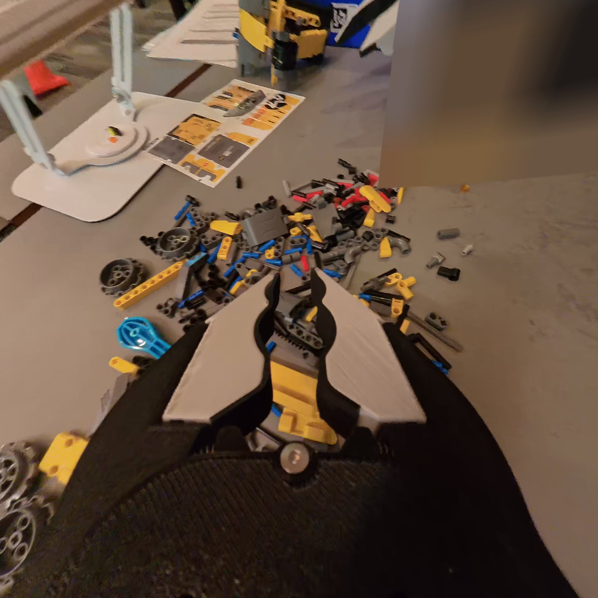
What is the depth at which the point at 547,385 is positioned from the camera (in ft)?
0.551

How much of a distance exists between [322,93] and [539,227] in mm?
307

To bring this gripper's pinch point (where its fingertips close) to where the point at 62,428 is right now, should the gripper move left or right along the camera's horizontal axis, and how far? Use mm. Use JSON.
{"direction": "left", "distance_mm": 172}

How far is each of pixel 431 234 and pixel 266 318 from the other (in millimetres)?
197

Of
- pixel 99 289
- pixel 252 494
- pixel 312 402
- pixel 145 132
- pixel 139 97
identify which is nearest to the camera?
pixel 252 494

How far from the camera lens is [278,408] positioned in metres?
0.174

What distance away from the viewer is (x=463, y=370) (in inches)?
6.96

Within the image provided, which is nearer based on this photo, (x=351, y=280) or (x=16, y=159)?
(x=351, y=280)

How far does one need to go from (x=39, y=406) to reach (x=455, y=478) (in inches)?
10.70

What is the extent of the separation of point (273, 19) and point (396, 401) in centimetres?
45.3

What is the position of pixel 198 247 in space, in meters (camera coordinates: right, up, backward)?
(-0.096, 0.049, -0.239)

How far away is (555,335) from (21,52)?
16.42 inches

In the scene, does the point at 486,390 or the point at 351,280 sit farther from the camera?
the point at 351,280

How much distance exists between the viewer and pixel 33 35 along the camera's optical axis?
6.56 inches

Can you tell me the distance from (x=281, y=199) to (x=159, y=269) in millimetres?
140

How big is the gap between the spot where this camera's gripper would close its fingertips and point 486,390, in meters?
0.149

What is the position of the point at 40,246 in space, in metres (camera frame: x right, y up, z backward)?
(-0.271, 0.055, -0.263)

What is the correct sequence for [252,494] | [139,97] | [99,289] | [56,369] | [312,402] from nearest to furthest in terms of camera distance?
1. [252,494]
2. [312,402]
3. [56,369]
4. [99,289]
5. [139,97]

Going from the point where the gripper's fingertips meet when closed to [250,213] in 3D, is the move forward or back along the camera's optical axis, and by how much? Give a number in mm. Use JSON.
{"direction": "forward", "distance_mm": 97}

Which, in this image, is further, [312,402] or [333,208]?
[333,208]

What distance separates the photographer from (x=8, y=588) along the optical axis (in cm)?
13.9

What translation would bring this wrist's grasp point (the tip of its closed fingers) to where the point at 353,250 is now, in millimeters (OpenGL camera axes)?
(47, 27, -62)

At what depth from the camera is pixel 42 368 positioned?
0.670 feet

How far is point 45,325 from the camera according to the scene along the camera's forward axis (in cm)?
22.1

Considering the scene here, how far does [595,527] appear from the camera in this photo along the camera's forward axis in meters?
0.136

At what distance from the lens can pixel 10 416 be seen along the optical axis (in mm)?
190

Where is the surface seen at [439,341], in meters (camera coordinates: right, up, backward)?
(0.105, -0.032, -0.188)
